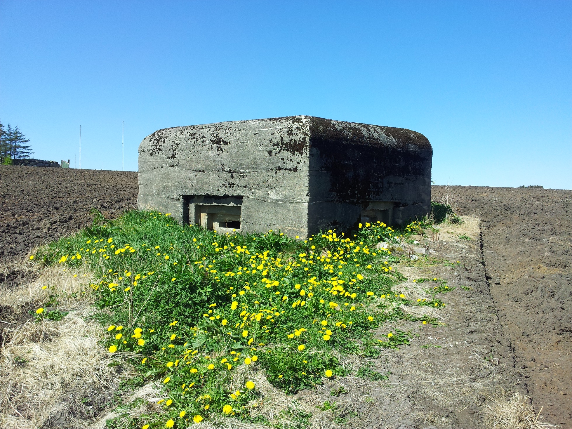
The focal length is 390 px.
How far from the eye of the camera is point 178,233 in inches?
239

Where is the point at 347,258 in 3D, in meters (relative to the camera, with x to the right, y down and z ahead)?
(0.85, 0.60, 5.41)

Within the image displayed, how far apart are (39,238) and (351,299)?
5264mm

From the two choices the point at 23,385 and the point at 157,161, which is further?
the point at 157,161

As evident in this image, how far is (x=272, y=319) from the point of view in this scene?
3.55 meters

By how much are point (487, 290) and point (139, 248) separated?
4.49 metres

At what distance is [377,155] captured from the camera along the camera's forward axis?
259 inches

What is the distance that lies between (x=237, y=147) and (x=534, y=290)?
4.50 metres

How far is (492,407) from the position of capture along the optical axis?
2.59 m

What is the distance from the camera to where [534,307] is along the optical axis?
14.5 feet

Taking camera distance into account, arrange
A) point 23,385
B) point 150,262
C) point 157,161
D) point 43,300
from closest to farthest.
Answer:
1. point 23,385
2. point 43,300
3. point 150,262
4. point 157,161

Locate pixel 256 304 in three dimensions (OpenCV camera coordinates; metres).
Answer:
(-0.29, 0.88, 3.85)

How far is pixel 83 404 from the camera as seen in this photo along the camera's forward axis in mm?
2715

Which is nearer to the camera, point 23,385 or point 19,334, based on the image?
point 23,385

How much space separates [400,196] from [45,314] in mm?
5698

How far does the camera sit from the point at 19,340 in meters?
3.38

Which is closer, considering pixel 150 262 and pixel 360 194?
pixel 150 262

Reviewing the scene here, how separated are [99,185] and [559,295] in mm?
11383

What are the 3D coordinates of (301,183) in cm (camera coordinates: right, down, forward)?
(22, -44, 561)

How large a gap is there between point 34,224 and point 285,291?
220 inches

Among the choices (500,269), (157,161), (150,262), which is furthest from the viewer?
(157,161)

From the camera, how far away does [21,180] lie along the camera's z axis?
11.4m

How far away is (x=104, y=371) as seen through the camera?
118 inches
